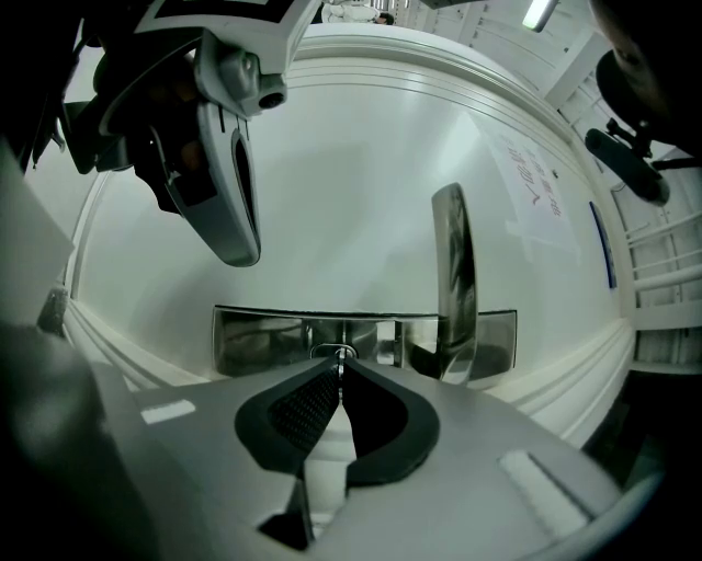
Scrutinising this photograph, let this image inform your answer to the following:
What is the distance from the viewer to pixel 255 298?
0.146 metres

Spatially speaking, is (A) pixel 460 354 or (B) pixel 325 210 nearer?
(A) pixel 460 354

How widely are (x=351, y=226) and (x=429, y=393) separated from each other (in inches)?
5.79

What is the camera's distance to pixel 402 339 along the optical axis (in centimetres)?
13.1

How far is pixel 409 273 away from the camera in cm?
15.3

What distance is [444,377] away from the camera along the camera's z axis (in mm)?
82

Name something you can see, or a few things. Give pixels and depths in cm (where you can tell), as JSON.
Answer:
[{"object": "long lock plate", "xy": [264, 341], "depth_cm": 13.2}, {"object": "paper notice", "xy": [532, 192]}, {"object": "thin metal key", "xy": [341, 369], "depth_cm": 9.5}, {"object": "handle", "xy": [453, 281], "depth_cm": 9.1}]

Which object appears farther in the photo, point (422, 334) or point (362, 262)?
point (362, 262)

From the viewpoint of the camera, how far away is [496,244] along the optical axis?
159 millimetres

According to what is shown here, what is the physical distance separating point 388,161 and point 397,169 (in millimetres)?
16

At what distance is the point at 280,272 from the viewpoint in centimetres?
15.1

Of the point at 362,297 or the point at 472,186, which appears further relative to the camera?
the point at 472,186

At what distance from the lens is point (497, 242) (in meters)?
0.160

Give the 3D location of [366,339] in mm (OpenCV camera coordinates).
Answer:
(14, 51, 130)

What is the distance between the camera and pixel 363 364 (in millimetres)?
91

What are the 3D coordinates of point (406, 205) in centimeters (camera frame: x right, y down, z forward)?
(6.1, -7.8, 16.5)

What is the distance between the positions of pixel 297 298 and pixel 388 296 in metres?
0.083

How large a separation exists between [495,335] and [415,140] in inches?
10.49
